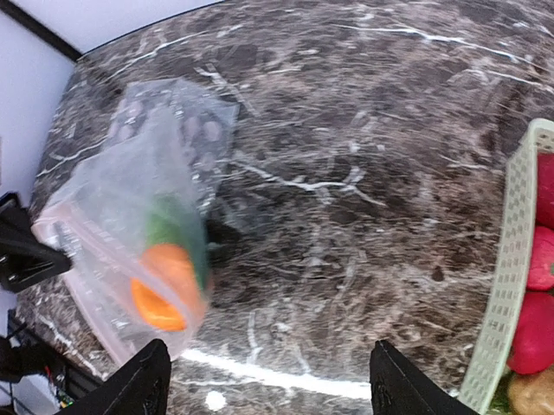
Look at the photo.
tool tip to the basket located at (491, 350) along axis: 0.057 meters
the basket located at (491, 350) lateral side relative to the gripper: Right
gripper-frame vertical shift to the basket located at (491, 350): Down 0.110 meters
